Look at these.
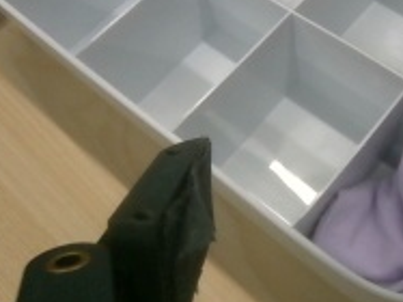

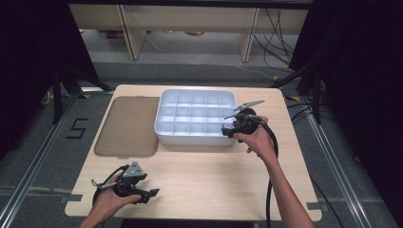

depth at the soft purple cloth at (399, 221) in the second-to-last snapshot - 165mm
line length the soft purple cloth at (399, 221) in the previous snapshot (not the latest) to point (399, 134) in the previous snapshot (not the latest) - 48mm
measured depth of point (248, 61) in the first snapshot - 199mm
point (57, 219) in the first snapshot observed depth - 250mm
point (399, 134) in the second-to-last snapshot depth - 196mm
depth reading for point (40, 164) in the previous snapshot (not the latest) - 266mm
